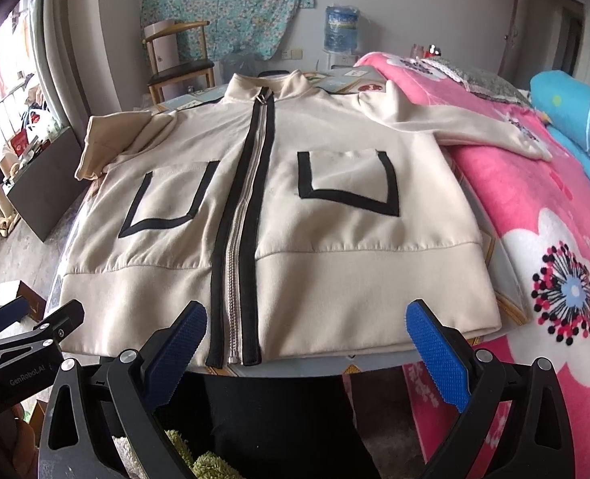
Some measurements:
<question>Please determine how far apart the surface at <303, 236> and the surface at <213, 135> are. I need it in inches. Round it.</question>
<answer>10 in</answer>
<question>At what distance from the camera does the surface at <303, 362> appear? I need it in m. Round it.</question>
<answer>0.18 m</answer>
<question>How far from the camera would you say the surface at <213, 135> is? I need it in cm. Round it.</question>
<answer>37 cm</answer>
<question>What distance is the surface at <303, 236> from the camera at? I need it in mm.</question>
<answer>221 mm</answer>
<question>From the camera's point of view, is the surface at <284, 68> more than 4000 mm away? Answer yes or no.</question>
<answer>no</answer>
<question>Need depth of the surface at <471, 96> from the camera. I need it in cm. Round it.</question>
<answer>52 cm</answer>
